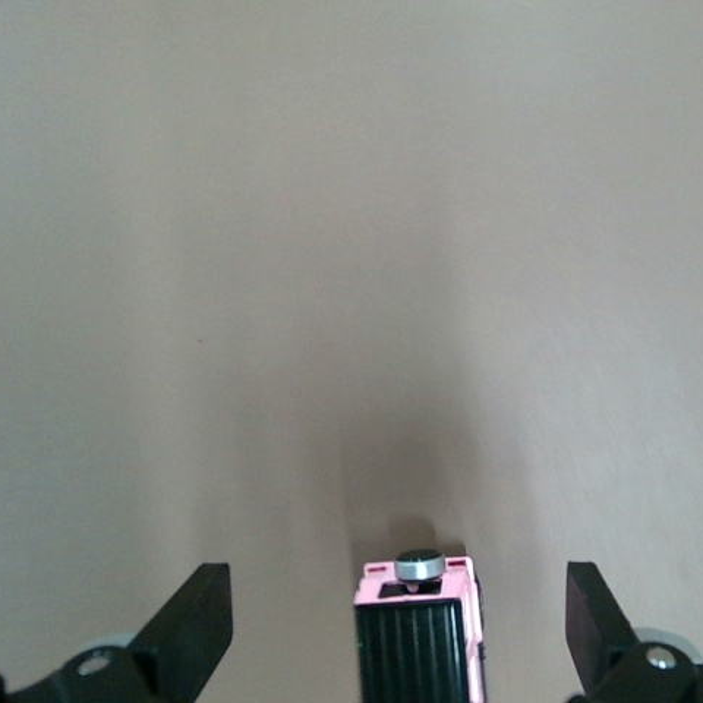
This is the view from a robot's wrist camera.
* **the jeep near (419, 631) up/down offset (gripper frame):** down: 4.0 cm
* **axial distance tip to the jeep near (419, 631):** 3.6 cm
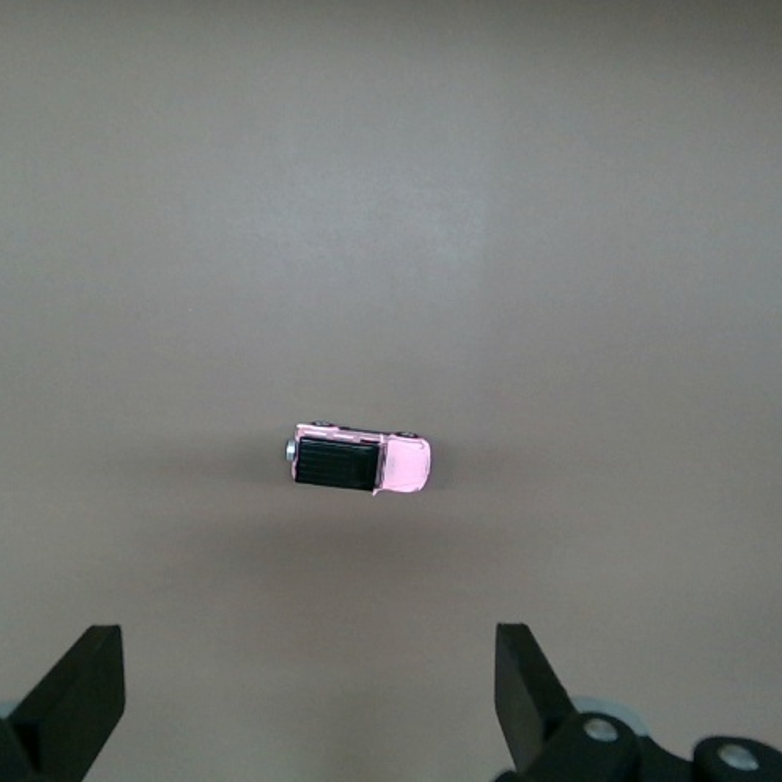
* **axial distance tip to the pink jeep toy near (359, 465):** 39.1 cm
